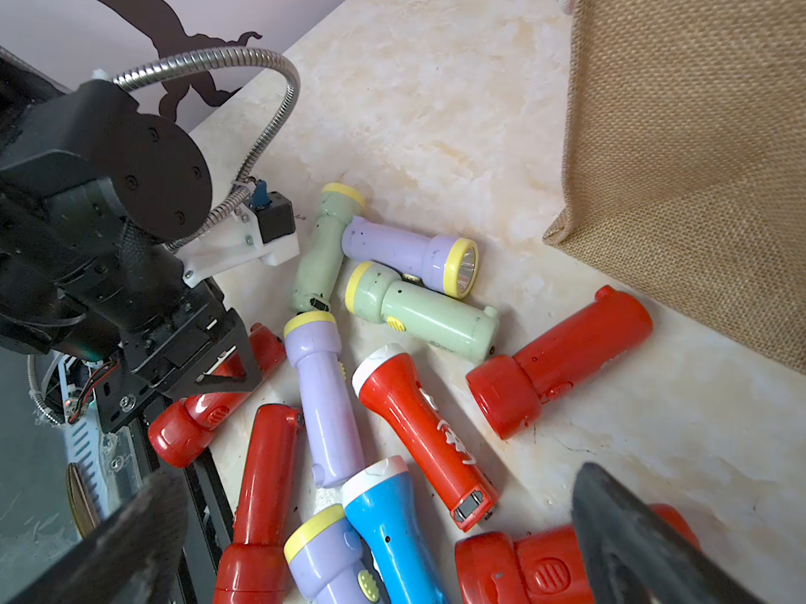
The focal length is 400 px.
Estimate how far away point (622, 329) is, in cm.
25.6
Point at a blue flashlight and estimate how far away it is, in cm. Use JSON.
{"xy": [379, 505], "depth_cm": 24.4}
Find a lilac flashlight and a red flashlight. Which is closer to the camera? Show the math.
Lilac flashlight: pixel (442, 258), depth ≈ 30.9 cm
Red flashlight: pixel (529, 379), depth ≈ 25.3 cm
Depths: 25.3 < 30.9
Answer: red flashlight
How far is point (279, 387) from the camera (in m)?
0.356
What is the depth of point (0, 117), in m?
0.197
